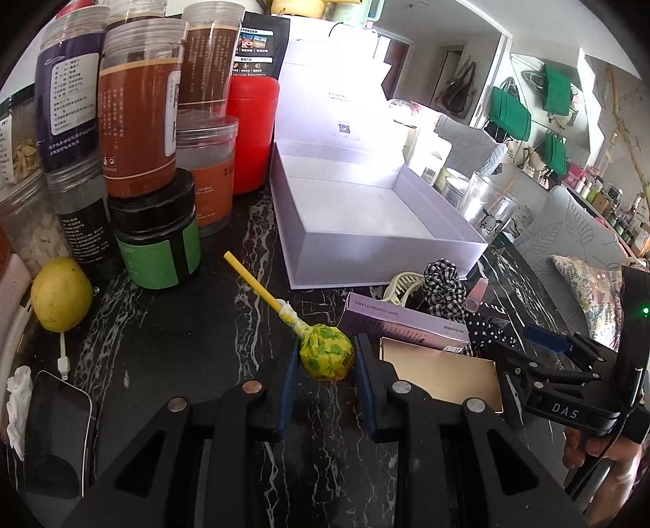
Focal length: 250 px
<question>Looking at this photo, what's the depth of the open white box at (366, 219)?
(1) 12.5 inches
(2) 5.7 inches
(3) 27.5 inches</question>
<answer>1</answer>
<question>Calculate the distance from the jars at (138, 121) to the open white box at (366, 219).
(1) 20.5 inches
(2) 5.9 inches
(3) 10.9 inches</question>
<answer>3</answer>
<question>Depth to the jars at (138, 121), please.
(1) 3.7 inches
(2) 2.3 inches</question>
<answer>1</answer>
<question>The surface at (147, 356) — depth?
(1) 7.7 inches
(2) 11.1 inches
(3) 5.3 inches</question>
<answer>3</answer>
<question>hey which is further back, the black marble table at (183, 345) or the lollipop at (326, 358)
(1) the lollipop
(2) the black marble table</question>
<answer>2</answer>
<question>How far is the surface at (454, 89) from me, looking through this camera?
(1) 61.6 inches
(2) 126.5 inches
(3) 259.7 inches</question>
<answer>1</answer>
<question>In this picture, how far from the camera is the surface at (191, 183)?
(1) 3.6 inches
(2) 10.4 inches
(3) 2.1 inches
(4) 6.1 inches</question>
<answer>4</answer>
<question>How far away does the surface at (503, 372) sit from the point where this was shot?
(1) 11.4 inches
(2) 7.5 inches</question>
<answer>2</answer>
